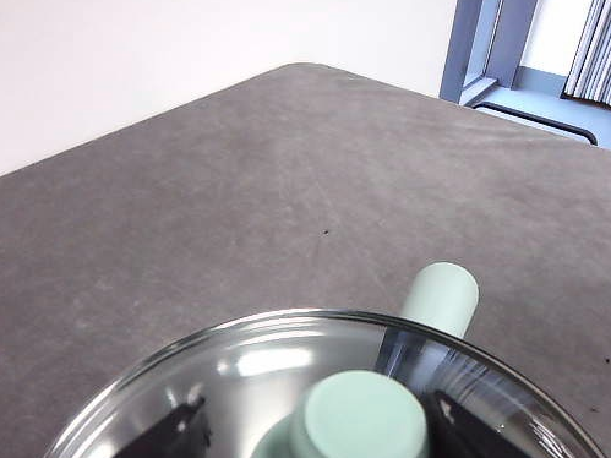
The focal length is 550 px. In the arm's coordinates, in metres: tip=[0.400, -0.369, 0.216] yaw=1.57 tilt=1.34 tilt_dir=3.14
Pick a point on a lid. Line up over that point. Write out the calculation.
Lid: at (252, 365)
Going straight down, the gripper lands at: (322, 411)
Offset right in the image ≈ -0.022 m
Offset up in the image ≈ 0.050 m
Image right, in the arm's axes = (cos(yaw), sin(yaw)) = (cos(1.57), sin(1.57)) = (0.001, 1.000)
Image up, in the arm's axes = (-sin(yaw), cos(yaw)) = (-1.000, 0.001)
Move = offset right × image right + offset up × image up = -0.022 × (0.001, 1.000) + 0.050 × (-1.000, 0.001) = (-0.050, -0.022) m
Goal = tip + move = (0.400, -0.369) + (-0.050, -0.022) = (0.350, -0.391) m
Length of the move = √((-0.050)² + (-0.022)²) = 0.055 m
Lined up already (within 0.02 m)? 0.055 ≥ 0.02, so no
